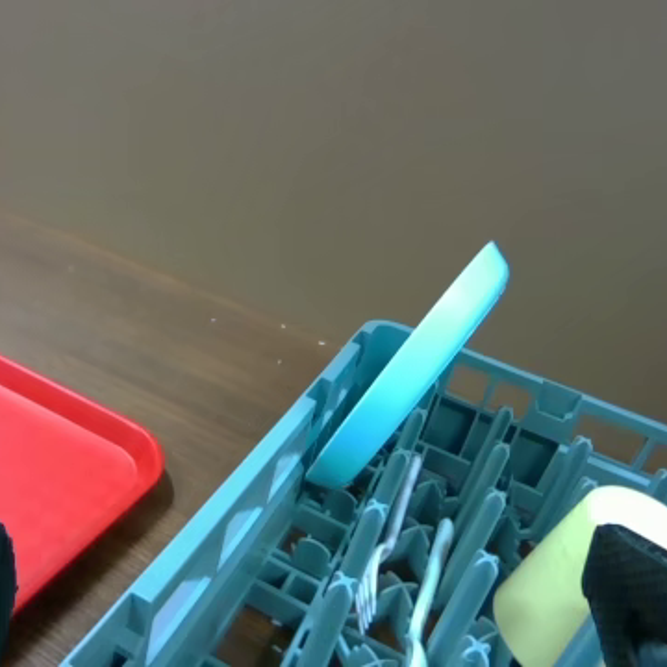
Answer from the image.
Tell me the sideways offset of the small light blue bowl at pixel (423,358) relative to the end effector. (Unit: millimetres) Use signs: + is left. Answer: -59
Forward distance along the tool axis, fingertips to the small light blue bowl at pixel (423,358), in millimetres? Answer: 192
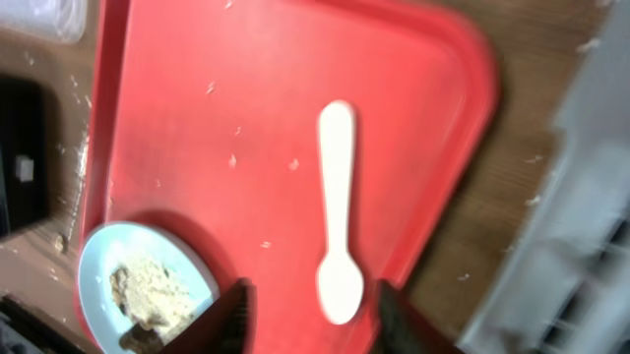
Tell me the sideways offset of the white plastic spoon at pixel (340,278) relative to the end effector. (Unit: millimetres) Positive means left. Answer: -21
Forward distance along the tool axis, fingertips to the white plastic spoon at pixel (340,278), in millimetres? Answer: 115
